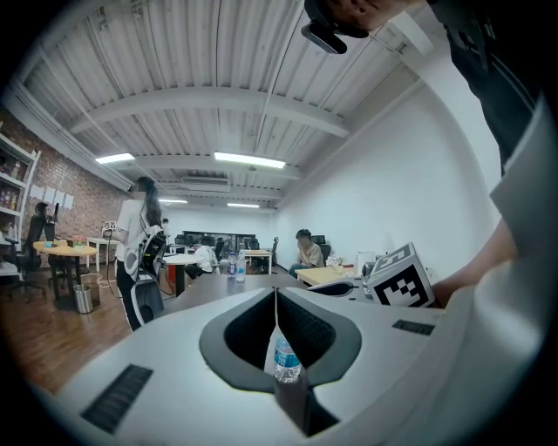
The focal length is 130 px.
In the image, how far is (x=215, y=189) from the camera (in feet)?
13.119

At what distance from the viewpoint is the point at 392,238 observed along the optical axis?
127.8 cm

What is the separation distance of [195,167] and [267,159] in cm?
187.9

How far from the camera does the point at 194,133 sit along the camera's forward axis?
206.6 centimetres

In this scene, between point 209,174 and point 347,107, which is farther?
point 209,174

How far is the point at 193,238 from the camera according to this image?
473.8 cm

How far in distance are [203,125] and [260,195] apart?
3109mm

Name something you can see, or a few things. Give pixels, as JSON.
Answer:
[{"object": "bottle", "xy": [287, 354]}]

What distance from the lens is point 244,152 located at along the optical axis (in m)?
2.800

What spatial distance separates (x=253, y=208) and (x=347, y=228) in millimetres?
3797

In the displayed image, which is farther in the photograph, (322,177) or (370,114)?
(322,177)

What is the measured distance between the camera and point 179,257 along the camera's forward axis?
1.885 m

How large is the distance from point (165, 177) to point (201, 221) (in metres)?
2.073

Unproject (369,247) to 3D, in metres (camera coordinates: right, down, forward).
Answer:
(1.317, 0.380, 1.615)

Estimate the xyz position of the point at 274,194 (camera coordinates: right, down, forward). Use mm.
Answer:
(-81, -1018, 4962)

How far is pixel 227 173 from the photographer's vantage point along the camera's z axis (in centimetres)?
378.2

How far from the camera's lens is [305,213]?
3437 millimetres

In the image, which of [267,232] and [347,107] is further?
[267,232]
